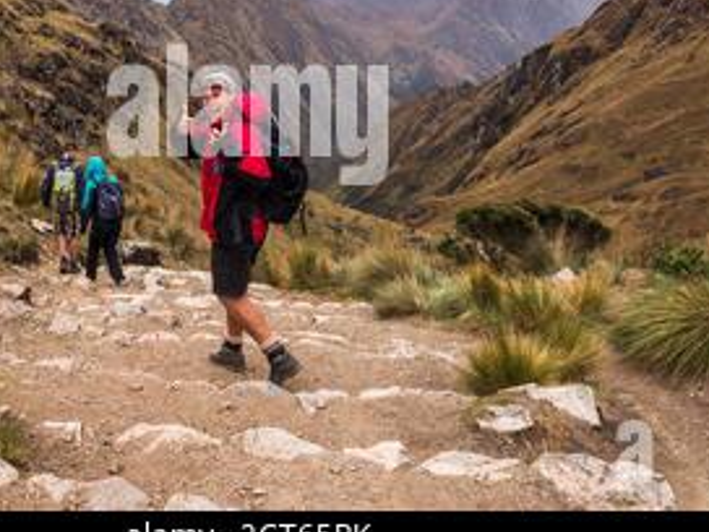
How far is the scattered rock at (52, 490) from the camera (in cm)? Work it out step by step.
Endpoints: (26, 483), (76, 496)
Real size ≈ 26.4 cm
Size in the image = √((76 - 26)² + (496 - 483)²) = 52 px
Focal length ≈ 960 px
Distance from the camera = focal length · real size / size in the image = 960 · 26.4 / 52 = 487.4 cm
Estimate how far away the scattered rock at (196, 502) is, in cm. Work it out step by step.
Endpoints: (163, 505), (228, 507)
Real size ≈ 32.7 cm
Size in the image = √((228 - 163)² + (507 - 505)²) = 65 px
Distance from the camera = focal length · real size / size in the image = 960 · 32.7 / 65 = 483.0 cm
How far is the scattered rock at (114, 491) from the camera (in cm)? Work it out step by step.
Endpoints: (79, 496), (149, 496)
Real size ≈ 35.0 cm
Size in the image = 149 - 79 = 70 px
Distance from the camera = focal length · real size / size in the image = 960 · 35.0 / 70 = 480.0 cm
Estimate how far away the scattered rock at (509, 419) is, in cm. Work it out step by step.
Endpoints: (475, 421), (535, 421)
Real size ≈ 38.5 cm
Size in the image = 535 - 475 = 60 px
Distance from the camera = focal length · real size / size in the image = 960 · 38.5 / 60 = 616.0 cm
